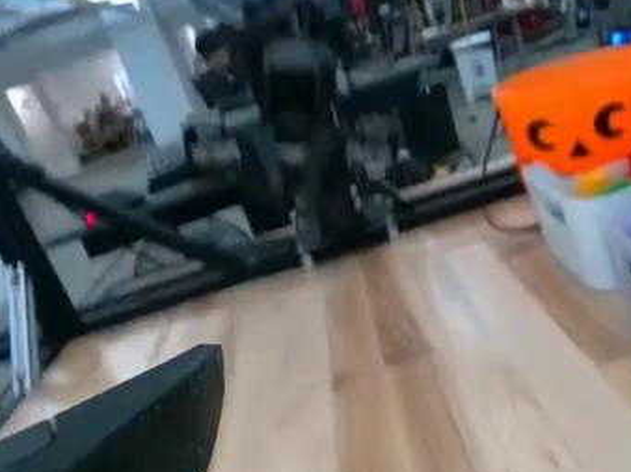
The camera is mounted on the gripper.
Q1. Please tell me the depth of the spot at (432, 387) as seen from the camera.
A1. 41.3 cm.

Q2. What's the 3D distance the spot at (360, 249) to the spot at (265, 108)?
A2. 24.8 cm.

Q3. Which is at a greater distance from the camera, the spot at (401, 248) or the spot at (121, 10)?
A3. The spot at (121, 10).

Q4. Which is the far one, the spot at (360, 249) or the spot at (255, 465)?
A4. The spot at (360, 249).

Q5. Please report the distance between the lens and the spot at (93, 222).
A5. 73.5 cm.

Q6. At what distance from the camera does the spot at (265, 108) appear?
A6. 53.7 cm.

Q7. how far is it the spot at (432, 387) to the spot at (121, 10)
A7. 422.7 cm.

